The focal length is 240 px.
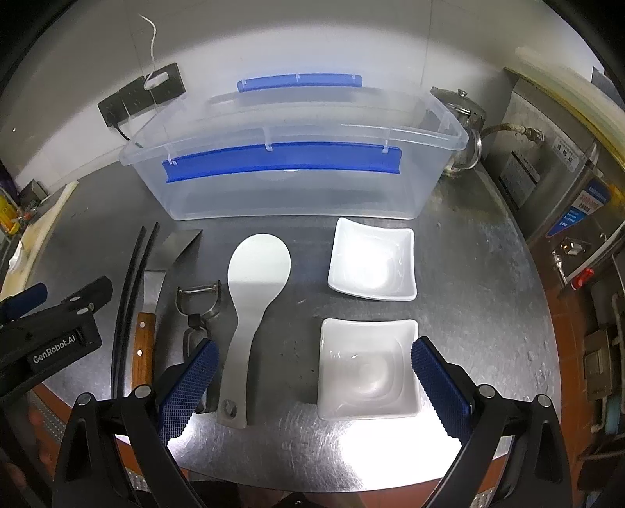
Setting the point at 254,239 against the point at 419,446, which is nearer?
the point at 419,446

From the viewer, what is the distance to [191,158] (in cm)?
20.5

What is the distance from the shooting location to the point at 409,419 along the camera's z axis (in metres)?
0.173

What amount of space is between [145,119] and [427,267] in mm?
744

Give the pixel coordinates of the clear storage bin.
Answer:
[292,188]

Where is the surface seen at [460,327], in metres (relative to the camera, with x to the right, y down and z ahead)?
(0.162, 0.066, 0.217)

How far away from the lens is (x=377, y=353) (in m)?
0.187

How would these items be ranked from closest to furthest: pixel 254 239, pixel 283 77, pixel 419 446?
pixel 419 446
pixel 254 239
pixel 283 77

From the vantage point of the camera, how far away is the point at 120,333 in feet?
0.709

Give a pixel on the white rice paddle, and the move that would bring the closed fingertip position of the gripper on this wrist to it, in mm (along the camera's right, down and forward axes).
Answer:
[253, 293], offset (-59, -9, 111)

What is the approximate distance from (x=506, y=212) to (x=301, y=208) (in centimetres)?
34.8

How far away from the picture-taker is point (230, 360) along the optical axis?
0.205 metres

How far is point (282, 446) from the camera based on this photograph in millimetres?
167

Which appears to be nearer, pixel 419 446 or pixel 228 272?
pixel 419 446

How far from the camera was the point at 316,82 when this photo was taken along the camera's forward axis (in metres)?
0.343

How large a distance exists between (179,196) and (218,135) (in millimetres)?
116

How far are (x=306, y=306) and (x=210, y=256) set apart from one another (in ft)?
0.423

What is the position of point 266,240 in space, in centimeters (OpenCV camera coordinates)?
(-5.0, -3.0, 27.1)

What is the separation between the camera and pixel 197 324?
21.6 centimetres
